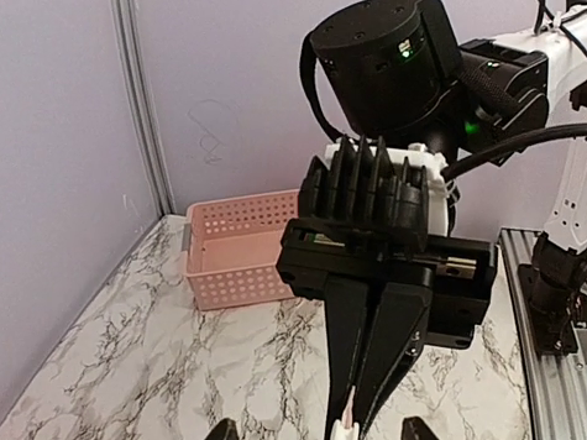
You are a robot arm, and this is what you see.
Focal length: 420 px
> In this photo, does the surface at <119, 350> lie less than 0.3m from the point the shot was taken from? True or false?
False.
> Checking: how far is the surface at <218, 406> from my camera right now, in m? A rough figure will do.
0.50m.
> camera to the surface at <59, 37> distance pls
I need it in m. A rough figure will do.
0.57m.
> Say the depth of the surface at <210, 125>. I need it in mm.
803mm.
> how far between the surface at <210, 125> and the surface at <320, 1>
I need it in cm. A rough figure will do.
32cm.
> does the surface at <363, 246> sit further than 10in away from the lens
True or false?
False.
